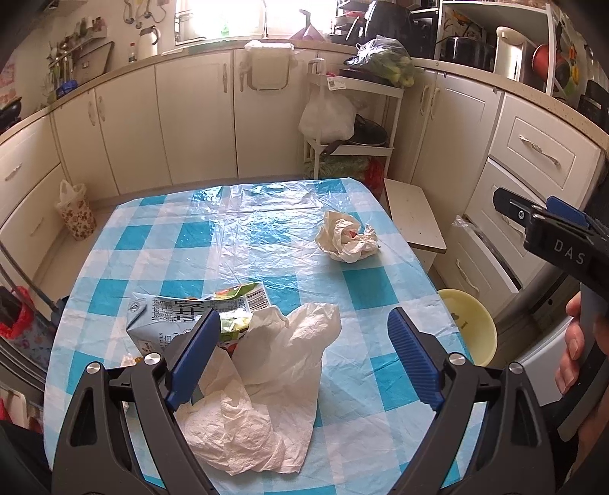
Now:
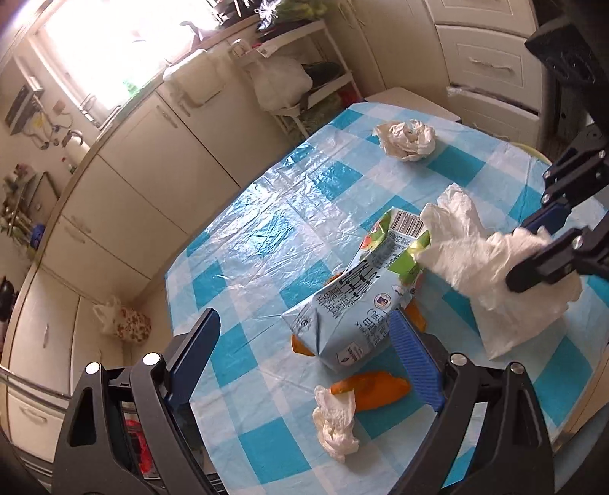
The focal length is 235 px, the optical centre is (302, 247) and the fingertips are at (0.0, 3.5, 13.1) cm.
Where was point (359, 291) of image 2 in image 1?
[182, 318]
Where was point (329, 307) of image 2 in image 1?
[155, 310]
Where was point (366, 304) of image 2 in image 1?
[178, 328]
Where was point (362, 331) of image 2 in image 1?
[160, 340]
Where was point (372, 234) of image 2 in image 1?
[232, 289]
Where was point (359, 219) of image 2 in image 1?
[252, 273]
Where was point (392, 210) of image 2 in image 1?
[260, 284]
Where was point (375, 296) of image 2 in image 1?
[187, 329]
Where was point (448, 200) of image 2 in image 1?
[311, 313]
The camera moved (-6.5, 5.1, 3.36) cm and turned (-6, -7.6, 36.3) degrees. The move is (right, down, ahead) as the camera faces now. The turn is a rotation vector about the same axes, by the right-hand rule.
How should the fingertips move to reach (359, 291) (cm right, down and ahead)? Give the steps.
In image 1: (182, 318)
Lens distortion: too large to triangulate
Depth by eye ≈ 14.8 cm
Right of the camera ≈ 3.7 cm
Down from the camera ≈ 2.9 cm
From the fingertips = (right, down, depth) − fingertips = (3.7, 2.9, 14.8) − (0.0, 3.5, 13.1) = (3.7, -0.6, 1.7) cm
Between the fingers? no
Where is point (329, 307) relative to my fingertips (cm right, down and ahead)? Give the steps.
In image 1: (155, 310)
Lens distortion: too large to triangulate
Depth by eye ≈ 14.0 cm
Right of the camera = (x − centre x) × depth / focal length = (329 − 302) × 14.0 / 235 = 1.6 cm
Down from the camera = (y − centre y) × depth / focal length = (307 − 247) × 14.0 / 235 = 3.6 cm
From the fingertips = (right, down, depth) − fingertips = (1.6, 3.6, 14.0) − (0.0, 3.5, 13.1) = (1.6, 0.1, 0.9) cm
Between the fingers? maybe
